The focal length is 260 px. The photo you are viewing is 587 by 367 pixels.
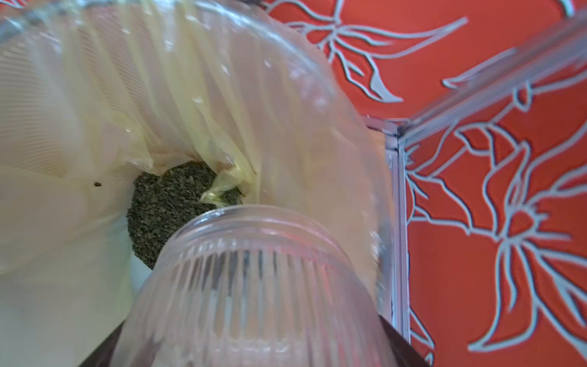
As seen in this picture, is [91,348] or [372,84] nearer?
[91,348]

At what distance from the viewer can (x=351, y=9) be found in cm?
35.0

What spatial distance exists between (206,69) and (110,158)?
0.132m

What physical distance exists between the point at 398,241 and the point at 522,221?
8.37 inches

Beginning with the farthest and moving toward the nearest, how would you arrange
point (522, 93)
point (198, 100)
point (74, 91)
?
1. point (522, 93)
2. point (198, 100)
3. point (74, 91)

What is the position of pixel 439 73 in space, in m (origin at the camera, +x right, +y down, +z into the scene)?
(0.227, -0.164, 0.459)

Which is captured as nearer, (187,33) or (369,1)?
(187,33)

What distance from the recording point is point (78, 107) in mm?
169

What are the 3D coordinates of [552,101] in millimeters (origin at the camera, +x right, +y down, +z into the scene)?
(306, -92, 368)

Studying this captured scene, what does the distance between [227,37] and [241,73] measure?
0.025m

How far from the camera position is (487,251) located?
40.4 centimetres

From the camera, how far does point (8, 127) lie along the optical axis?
0.138 metres

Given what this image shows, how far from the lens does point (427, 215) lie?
511 mm

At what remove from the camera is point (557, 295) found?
0.330m

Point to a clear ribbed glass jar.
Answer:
(252, 301)

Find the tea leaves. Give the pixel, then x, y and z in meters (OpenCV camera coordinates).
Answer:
[166, 203], at (-0.178, 0.026, 0.342)

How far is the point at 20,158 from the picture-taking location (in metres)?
0.149

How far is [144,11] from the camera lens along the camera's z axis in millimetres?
154

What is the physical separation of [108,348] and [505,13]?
18.80 inches
